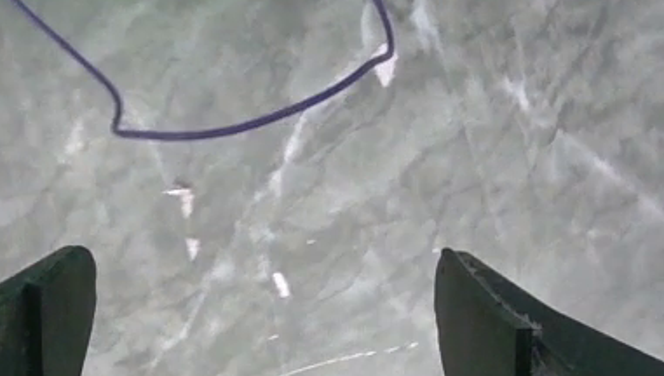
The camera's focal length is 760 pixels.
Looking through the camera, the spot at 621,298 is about 20.5 centimetres away.
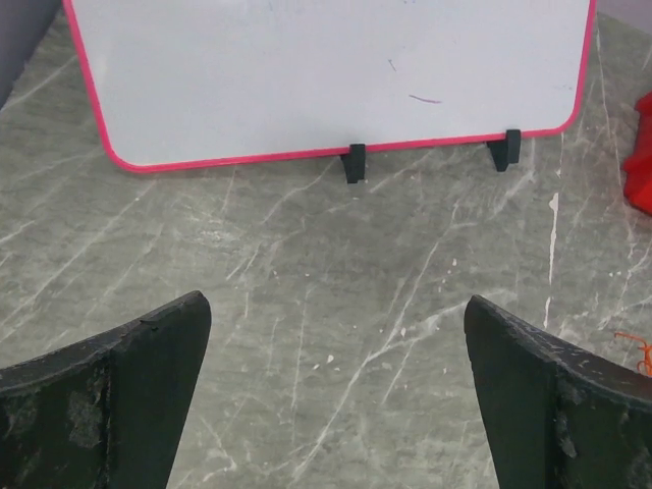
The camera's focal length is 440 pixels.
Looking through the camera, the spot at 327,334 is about 36.4 centimetres away.
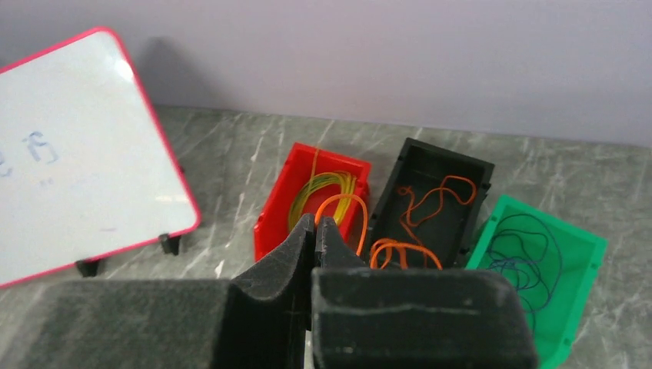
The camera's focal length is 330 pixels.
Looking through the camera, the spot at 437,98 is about 48.9 centimetres away.
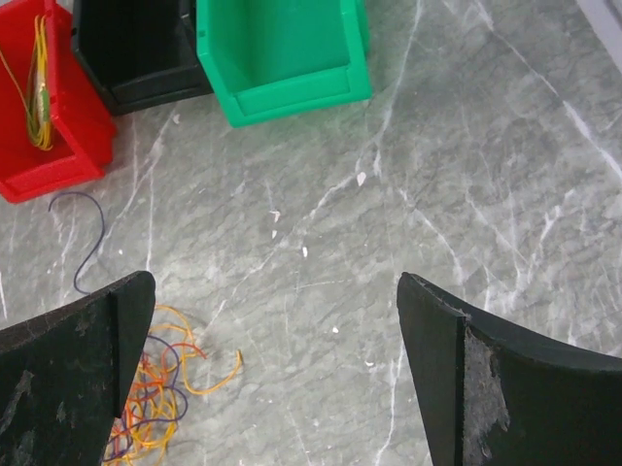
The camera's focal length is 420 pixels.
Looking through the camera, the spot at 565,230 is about 30.0 centimetres away.
